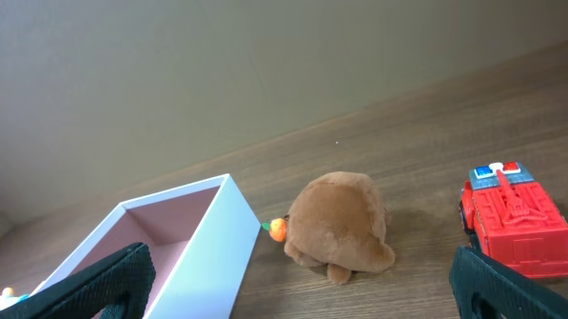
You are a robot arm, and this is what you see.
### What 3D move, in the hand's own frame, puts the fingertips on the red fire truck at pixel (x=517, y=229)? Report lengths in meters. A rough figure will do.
You'd move 0.14 meters right, 0.06 meters down and 0.09 meters forward.

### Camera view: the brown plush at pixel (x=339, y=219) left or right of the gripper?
It's right for the brown plush at pixel (x=339, y=219).

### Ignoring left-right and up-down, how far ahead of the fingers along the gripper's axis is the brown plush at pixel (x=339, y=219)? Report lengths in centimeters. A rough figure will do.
15 centimeters from the fingertips.

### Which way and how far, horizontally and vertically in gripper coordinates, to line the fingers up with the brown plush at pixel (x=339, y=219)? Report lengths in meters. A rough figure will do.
The alignment correction needed for the brown plush at pixel (x=339, y=219) in the gripper's own frame is 0.03 meters right and 0.10 meters down.

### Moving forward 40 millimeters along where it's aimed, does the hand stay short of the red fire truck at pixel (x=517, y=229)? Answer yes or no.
yes

